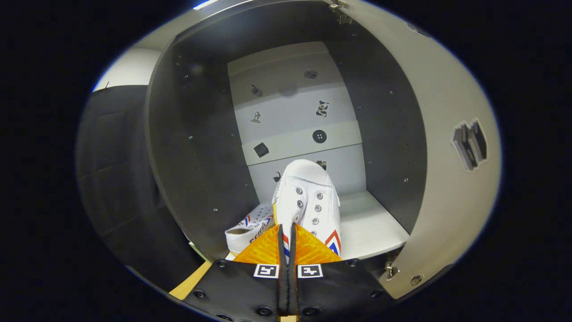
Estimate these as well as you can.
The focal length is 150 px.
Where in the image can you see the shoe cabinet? (192, 147)
